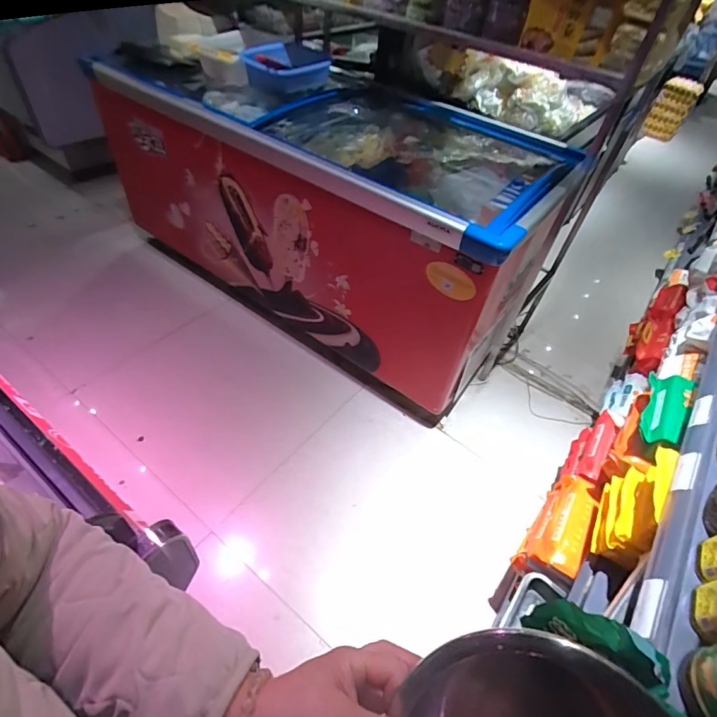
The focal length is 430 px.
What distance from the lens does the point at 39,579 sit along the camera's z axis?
0.306 meters

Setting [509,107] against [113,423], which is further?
[113,423]

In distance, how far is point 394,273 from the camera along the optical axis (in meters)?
1.306

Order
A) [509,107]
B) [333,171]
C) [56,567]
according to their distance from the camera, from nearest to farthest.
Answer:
[56,567]
[333,171]
[509,107]

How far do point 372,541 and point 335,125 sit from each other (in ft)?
4.755

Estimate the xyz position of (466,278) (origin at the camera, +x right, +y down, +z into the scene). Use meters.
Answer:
(0.286, -0.211, 1.134)

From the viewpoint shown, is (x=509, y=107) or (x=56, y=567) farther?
(x=509, y=107)

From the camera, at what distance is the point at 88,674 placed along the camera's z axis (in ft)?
0.928

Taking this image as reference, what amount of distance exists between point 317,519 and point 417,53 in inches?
59.49

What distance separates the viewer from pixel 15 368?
5.531 ft

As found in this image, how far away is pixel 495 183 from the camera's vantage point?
1.240 meters

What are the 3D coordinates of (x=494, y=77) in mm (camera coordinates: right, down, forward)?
(447, -924, 1412)

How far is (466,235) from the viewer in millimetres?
1038

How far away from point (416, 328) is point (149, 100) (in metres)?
1.345

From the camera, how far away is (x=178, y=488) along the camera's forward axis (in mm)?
1398

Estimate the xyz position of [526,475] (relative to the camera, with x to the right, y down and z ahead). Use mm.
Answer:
(595, 414, 1520)

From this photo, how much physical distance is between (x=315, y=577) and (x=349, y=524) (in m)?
0.197

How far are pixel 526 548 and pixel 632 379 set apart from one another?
70.4cm

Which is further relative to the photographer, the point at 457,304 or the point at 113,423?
the point at 113,423

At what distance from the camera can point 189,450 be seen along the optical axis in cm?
153.1

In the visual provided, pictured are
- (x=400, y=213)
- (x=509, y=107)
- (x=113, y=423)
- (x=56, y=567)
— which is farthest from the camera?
(x=113, y=423)

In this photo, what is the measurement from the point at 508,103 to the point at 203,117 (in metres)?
1.068

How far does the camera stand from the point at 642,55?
903mm
